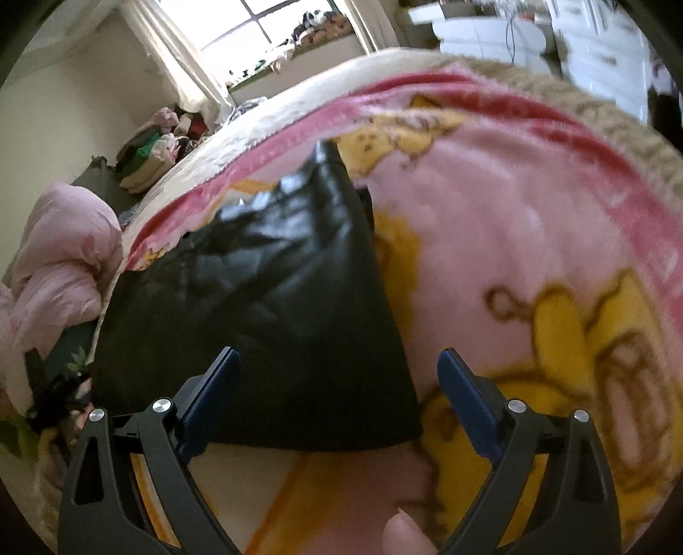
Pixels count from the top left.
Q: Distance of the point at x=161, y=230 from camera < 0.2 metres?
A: No
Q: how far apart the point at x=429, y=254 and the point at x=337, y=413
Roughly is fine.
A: 0.12 metres
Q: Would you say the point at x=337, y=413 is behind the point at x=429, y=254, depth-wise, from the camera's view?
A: No
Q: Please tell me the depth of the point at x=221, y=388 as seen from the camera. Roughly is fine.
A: 0.09 metres
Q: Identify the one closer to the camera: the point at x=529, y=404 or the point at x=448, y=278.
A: The point at x=529, y=404
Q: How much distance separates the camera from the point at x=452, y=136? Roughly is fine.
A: 0.25 metres
